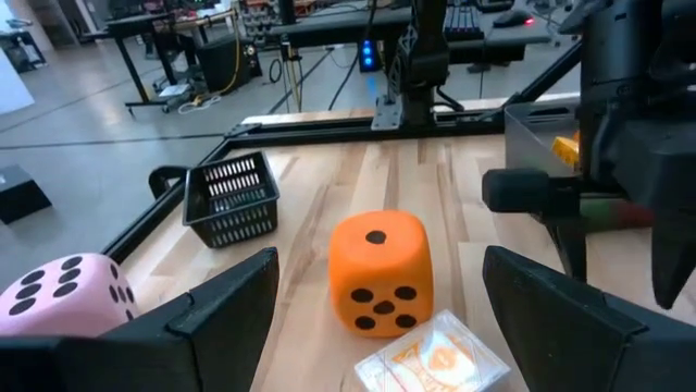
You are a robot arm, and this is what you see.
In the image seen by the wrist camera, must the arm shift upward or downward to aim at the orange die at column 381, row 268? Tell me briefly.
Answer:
Down, toward the orange die at column 381, row 268.
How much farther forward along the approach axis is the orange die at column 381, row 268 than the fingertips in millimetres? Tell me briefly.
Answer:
130 millimetres ahead.
